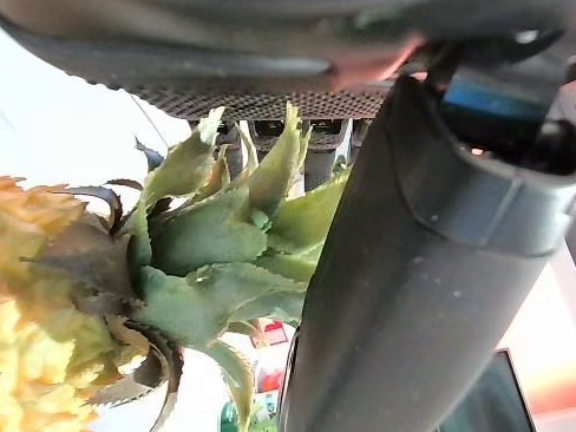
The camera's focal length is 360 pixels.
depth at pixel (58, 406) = 3.6 inches
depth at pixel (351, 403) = 2.8 inches
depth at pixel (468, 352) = 2.3 inches
